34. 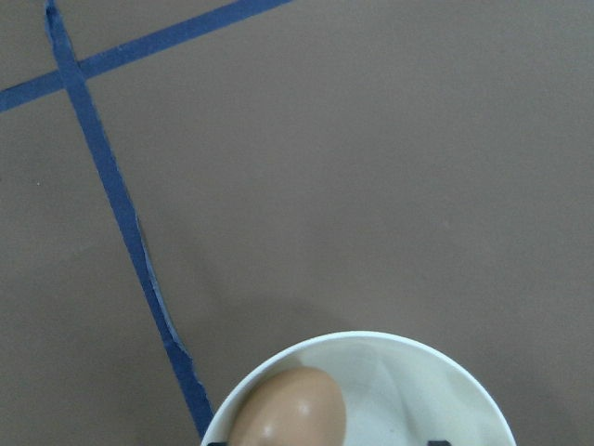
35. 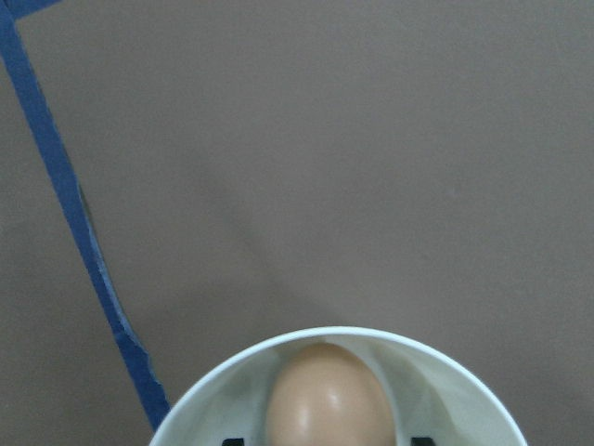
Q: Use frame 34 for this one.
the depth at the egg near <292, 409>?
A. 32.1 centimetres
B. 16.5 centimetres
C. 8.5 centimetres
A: B
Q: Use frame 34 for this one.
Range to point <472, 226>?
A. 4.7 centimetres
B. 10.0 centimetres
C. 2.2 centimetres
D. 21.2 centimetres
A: D
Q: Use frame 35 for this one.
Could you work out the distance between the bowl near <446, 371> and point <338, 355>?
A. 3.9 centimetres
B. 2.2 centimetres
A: A
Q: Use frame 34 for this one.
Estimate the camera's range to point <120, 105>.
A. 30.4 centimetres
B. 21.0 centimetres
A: B
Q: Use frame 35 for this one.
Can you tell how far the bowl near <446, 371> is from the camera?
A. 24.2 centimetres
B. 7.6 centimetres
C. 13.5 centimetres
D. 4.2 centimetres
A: C
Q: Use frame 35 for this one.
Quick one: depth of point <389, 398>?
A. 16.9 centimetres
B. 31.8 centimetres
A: A
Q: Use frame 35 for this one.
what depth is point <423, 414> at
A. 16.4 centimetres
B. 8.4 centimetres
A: A
